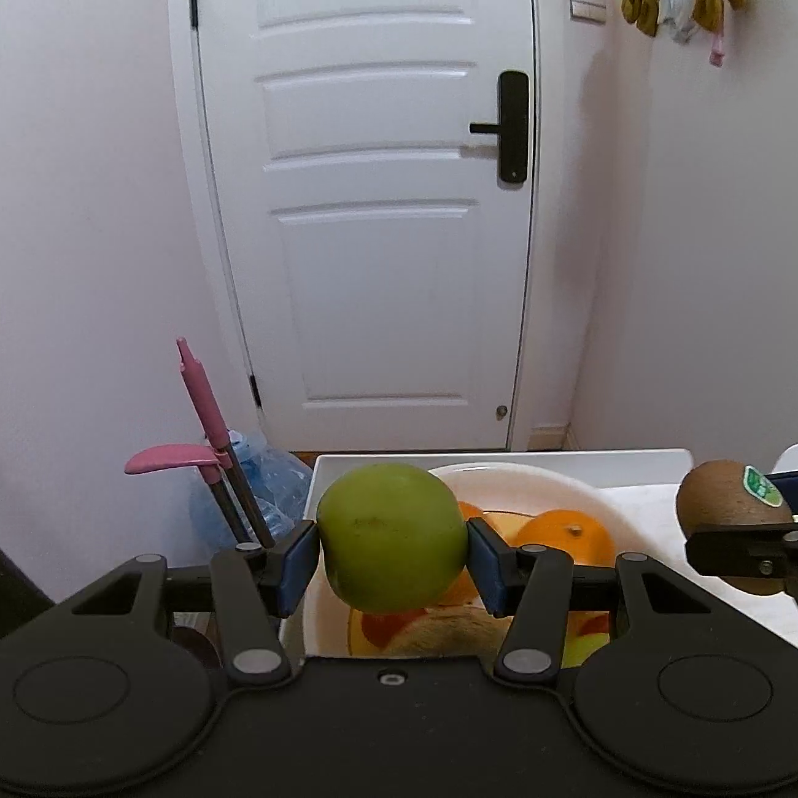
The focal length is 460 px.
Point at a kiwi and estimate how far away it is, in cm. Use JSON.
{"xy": [714, 494], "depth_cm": 13.6}
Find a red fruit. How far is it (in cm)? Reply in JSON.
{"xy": [373, 630], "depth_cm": 21.2}
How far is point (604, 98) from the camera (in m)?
0.78
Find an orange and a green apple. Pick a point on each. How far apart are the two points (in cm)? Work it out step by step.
Orange: pixel (571, 530), depth ~ 21.9 cm
Green apple: pixel (393, 533), depth ~ 13.0 cm
Difference across the image ~ 9.3 cm
Depth difference = 21.9 - 13.0 = 8.9 cm
Distance = sqrt(difference across the image**2 + depth difference**2) = sqrt(9.3**2 + 8.9**2) = 12.9 cm
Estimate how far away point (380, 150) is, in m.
0.91
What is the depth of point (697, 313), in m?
0.65
